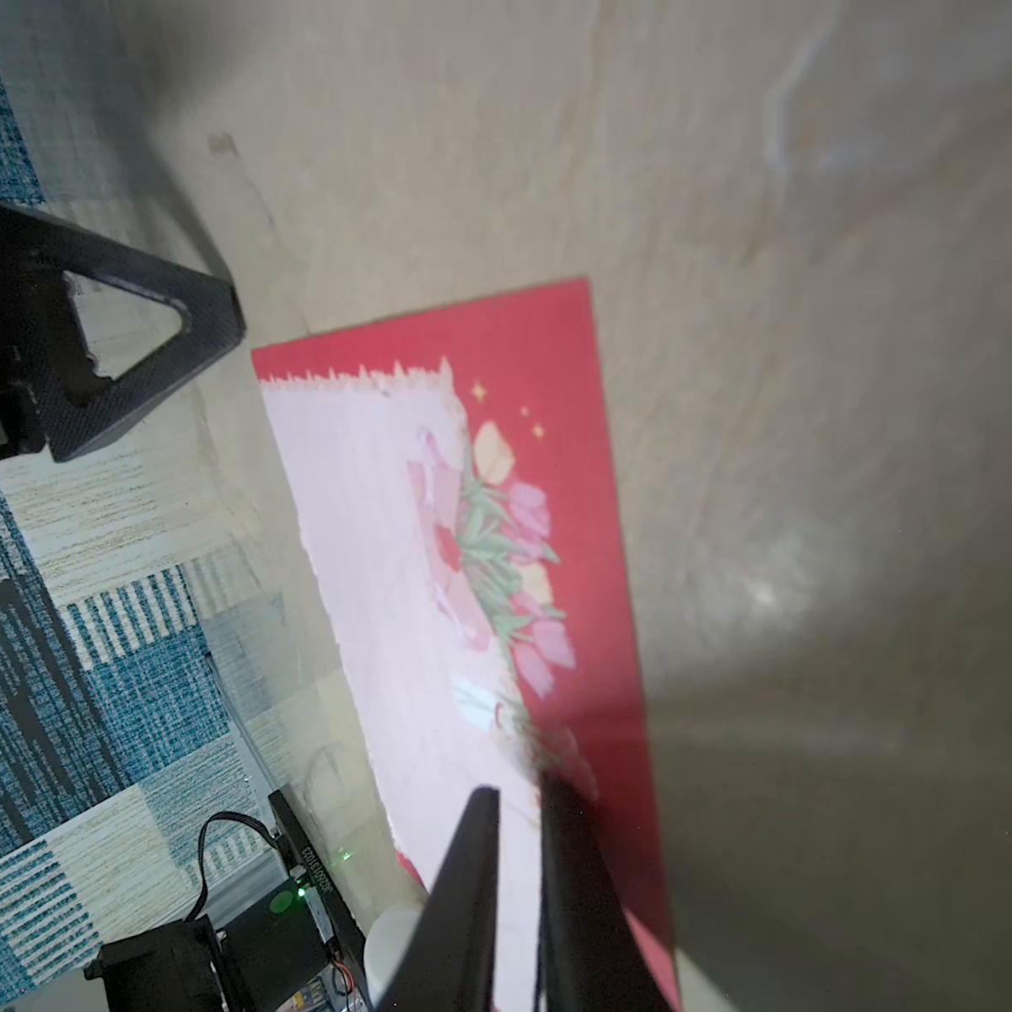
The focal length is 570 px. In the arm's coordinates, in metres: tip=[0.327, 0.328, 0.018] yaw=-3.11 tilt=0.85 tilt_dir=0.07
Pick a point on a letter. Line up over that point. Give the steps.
Letter: pixel (391, 562)
Where the gripper would land: (554, 791)
Gap right in the picture ≈ -0.049 m
Gap up in the picture ≈ 0.021 m
Picture right, in the arm's axes = (cos(yaw), sin(yaw)) = (cos(-3.11), sin(-3.11)) = (-1.000, -0.032)
Picture up, in the arm's axes = (-sin(yaw), cos(yaw)) = (0.032, -1.000)
Move = gap right × picture right + gap up × picture up = -0.049 × (-1.000, -0.032) + 0.021 × (0.032, -1.000) = (0.050, -0.019) m
Goal = tip + move = (0.327, 0.328) + (0.050, -0.019) = (0.377, 0.309) m
Distance to move = √(0.050² + (-0.019)²) = 0.053 m
Lined up already (within 0.02 m)? 0.053 ≥ 0.02, so no
